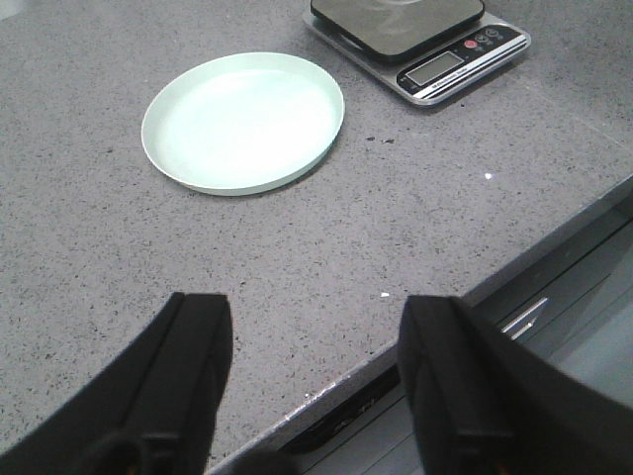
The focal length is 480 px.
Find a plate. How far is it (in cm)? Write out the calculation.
Pixel: (243, 121)
Opposite edges: (140, 137), (345, 111)
Apparent size = sqrt((345 - 140)**2 + (137 - 111)**2) = 207 px
True size ~ 18.1 cm
Distance = focal length * true size / apparent size = 480 * 18.1 / 207 = 42.0 cm
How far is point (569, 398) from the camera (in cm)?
7.2
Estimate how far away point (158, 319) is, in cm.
9.7
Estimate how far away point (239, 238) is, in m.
0.38
